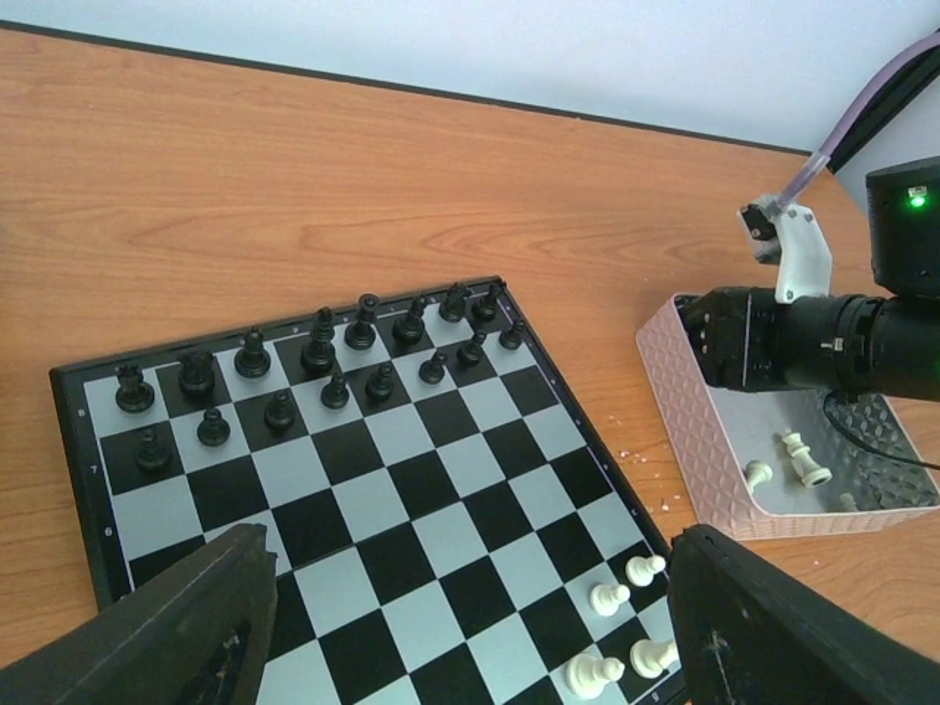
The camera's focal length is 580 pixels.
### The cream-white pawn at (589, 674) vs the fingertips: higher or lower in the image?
Lower.

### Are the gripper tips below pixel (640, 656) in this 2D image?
No.

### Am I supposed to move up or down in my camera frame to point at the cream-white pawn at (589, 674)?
Down.

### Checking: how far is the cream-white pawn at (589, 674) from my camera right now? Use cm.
Approximately 27.3 centimetres.

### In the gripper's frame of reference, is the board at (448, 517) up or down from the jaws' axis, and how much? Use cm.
Down 13.7 centimetres.

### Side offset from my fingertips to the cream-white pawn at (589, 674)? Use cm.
Right 5.7 centimetres.

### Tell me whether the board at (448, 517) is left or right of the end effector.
Left.

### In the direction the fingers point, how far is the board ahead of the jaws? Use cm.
Approximately 17.1 centimetres.

